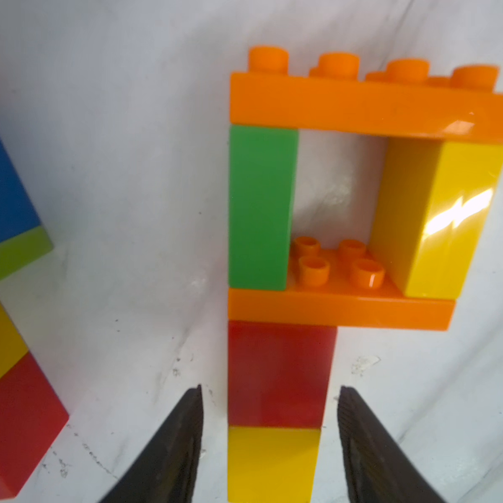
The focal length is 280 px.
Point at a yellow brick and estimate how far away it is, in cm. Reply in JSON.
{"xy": [271, 455], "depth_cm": 10.0}
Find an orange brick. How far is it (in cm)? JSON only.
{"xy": [338, 302], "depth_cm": 7.9}
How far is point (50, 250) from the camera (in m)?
0.10
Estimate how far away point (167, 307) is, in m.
0.11
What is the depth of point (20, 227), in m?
0.09
